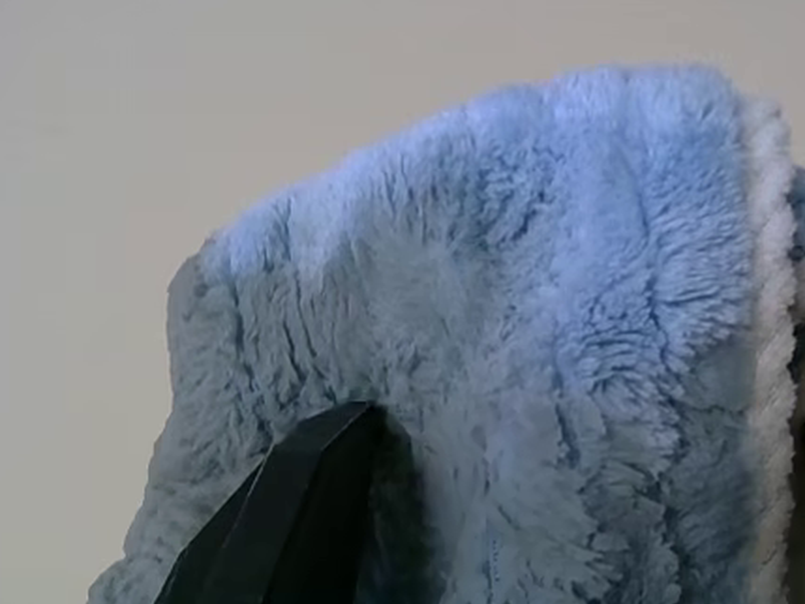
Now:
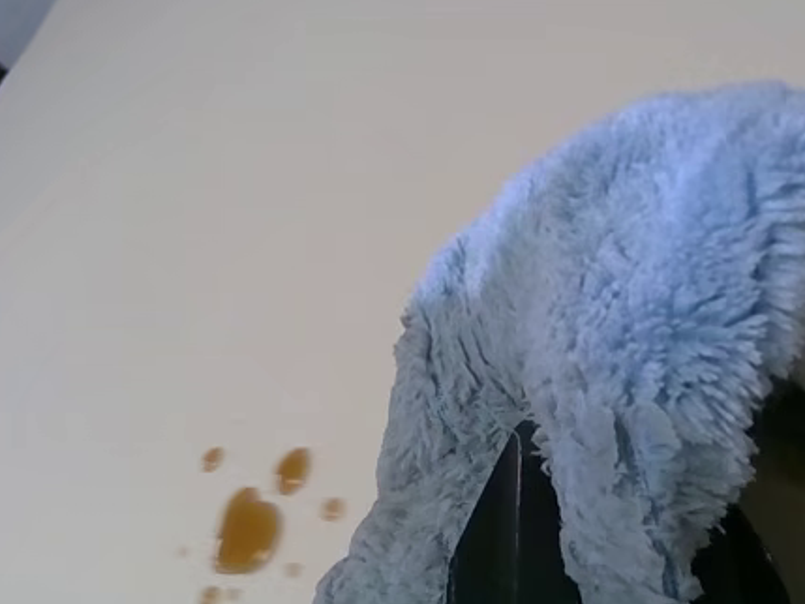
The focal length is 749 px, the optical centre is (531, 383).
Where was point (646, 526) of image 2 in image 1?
moved
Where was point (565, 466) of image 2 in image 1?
moved
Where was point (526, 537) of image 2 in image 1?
on the gripper
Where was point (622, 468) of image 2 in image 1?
moved
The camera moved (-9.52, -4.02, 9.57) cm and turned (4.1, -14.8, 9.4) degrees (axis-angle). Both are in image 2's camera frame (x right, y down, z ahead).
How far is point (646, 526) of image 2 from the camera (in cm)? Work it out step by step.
Same point in image 1: it moved, so can't triangulate
Depth by eye ≈ 8.3 cm
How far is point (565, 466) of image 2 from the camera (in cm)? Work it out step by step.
Same point in image 1: it moved, so can't triangulate
Depth by eye ≈ 8.9 cm
